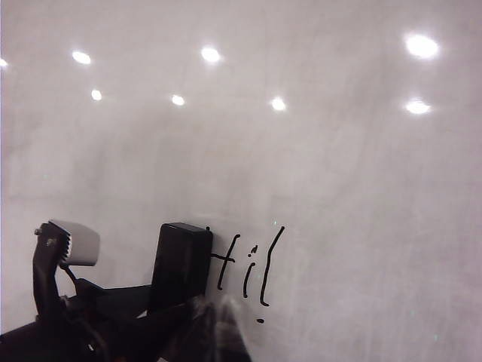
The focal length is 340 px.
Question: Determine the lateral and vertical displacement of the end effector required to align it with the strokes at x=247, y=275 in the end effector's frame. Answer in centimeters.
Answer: 1.2 cm to the right, 12.8 cm down

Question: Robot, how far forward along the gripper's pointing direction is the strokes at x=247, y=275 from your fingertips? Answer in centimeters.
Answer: approx. 17.3 cm

